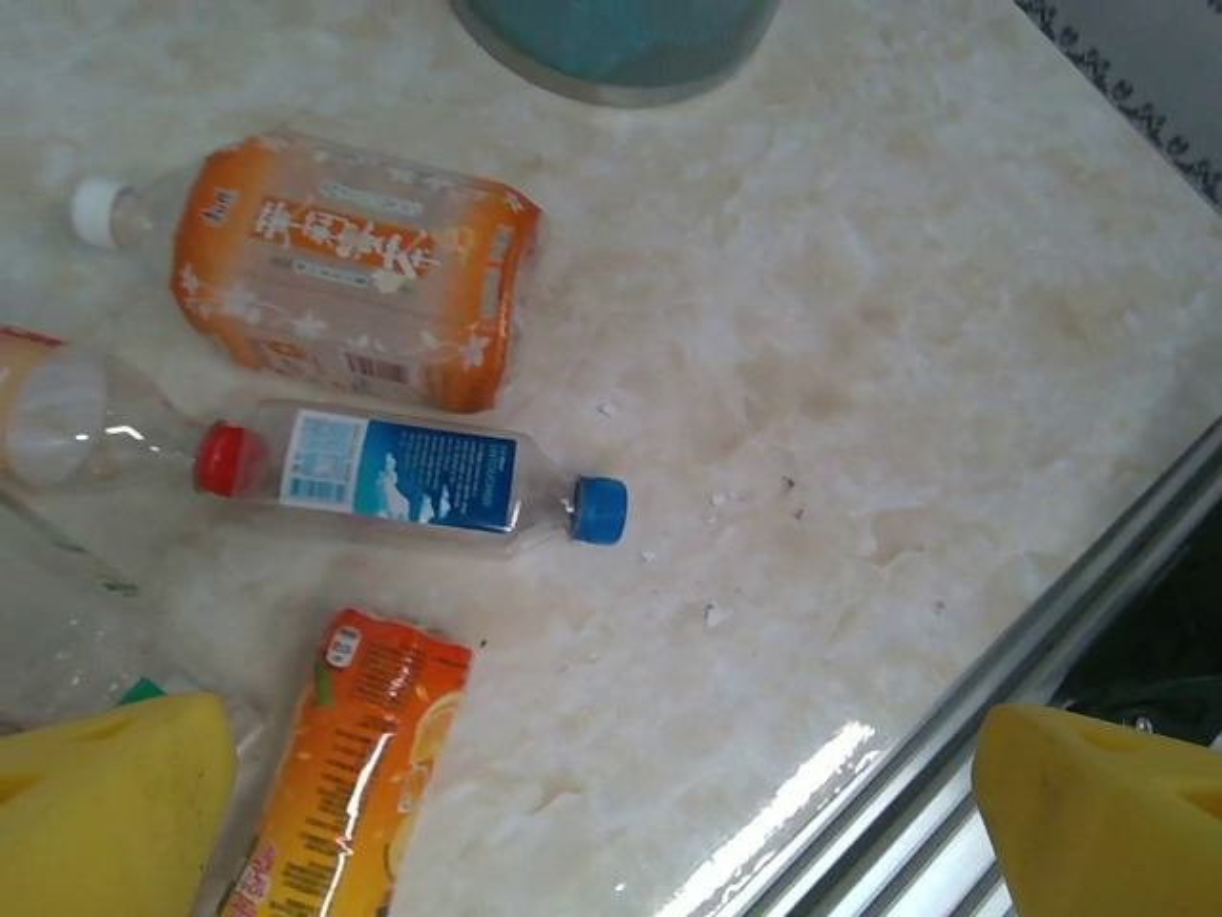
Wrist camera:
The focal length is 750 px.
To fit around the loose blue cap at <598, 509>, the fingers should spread 2.5 cm.
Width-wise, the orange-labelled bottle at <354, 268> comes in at 10.3 cm.
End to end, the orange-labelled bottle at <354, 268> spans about 20.1 cm.
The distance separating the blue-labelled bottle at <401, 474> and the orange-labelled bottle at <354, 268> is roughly 8.6 cm.
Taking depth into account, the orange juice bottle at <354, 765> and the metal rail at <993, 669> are 31.6 cm apart.
